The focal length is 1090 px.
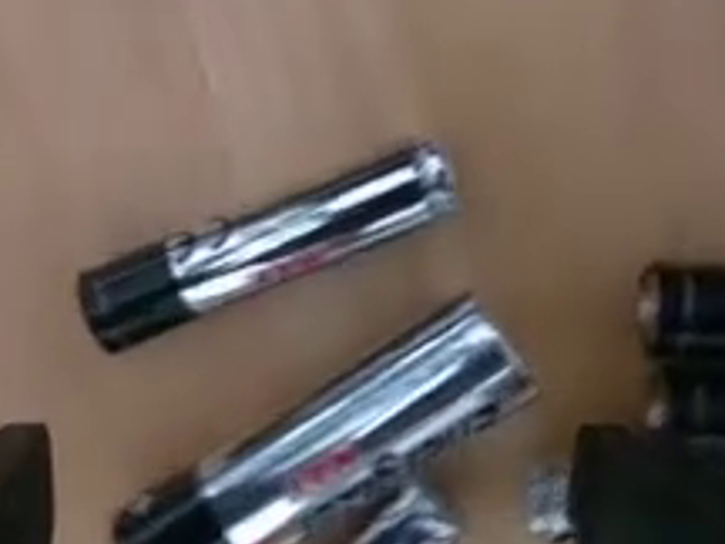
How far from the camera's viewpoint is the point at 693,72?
119 millimetres

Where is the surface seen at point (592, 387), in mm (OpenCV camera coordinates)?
(25, 13, 124)

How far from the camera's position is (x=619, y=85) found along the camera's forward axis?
12.0 centimetres

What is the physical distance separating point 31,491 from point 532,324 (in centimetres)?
5.9

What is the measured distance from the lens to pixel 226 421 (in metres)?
0.13

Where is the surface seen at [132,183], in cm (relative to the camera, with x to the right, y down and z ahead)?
(-2.6, -1.0, 12.2)

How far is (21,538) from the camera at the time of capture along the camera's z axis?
0.09 m

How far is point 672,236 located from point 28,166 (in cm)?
7.2

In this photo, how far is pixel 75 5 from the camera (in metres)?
0.12

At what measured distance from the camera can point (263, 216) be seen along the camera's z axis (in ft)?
0.38

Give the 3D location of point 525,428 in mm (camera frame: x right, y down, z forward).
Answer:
(18, 18, 125)

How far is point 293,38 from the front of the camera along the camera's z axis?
12.0 cm

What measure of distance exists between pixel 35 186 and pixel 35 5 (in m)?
0.02

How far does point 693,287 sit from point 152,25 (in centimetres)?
6.4

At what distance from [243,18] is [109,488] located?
2.24 inches

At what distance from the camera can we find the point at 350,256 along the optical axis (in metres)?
0.12

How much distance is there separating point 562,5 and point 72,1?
0.05 m

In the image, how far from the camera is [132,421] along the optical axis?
0.13 m
